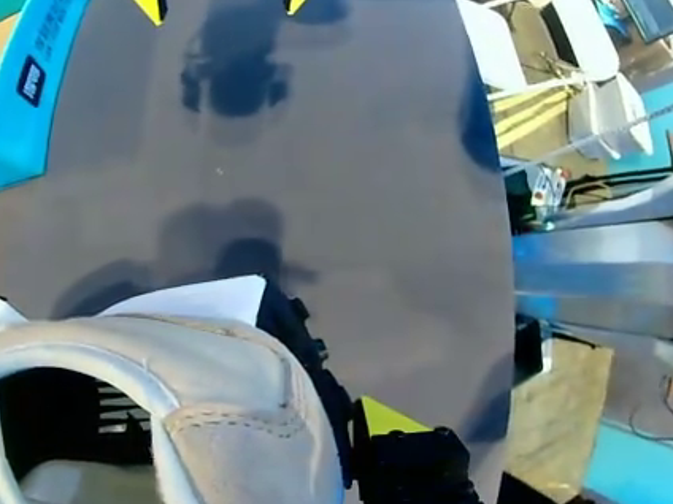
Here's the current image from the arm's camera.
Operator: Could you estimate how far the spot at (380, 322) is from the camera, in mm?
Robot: 402
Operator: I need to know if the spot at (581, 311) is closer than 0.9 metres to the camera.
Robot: Yes.
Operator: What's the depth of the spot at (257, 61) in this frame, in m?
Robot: 0.379
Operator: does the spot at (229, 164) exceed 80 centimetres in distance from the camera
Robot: No.
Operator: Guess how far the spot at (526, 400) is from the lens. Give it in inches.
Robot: 55.4
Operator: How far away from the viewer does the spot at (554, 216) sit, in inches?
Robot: 31.1
